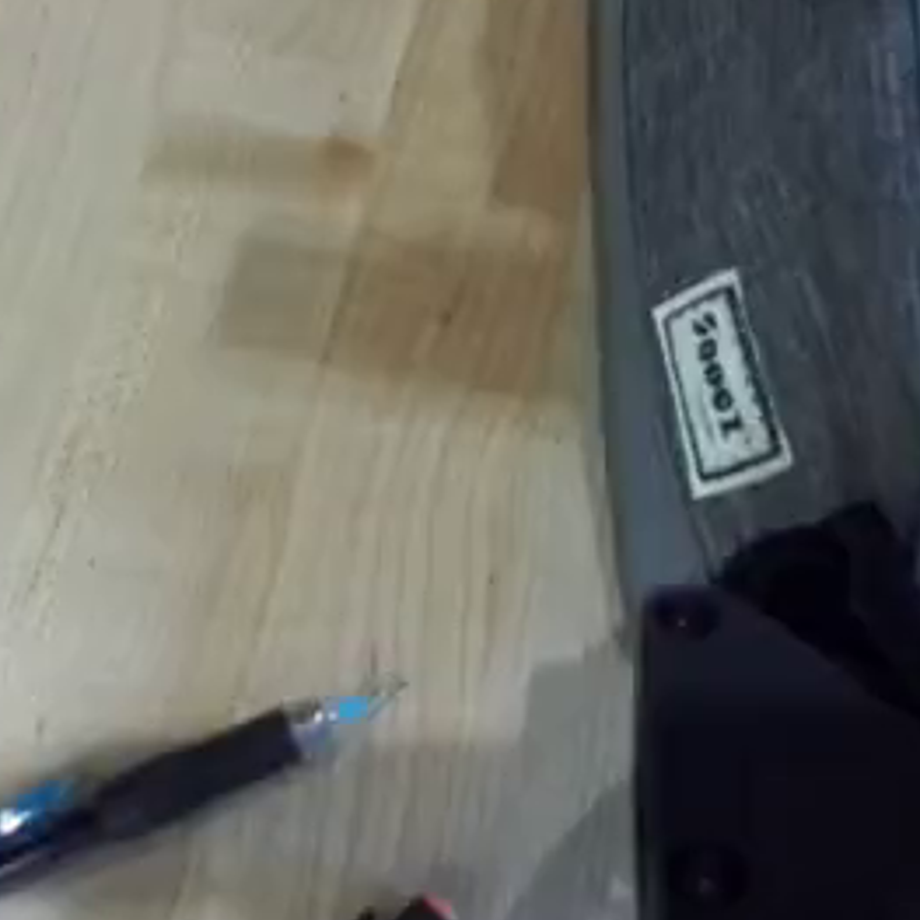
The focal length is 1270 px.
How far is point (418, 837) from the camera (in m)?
0.233
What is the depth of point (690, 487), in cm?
22.9
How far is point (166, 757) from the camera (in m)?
0.224
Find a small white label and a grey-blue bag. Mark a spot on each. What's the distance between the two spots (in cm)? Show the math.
Small white label: pixel (708, 386), depth ≈ 22.3 cm
Grey-blue bag: pixel (795, 257), depth ≈ 20.9 cm
Gap in the image plane ≈ 2.4 cm
Depth gap = 22.3 − 20.9 = 1.4 cm
Distance = √(gap in the image plane² + depth gap²) = √(2.4² + 1.4²) = 2.8 cm
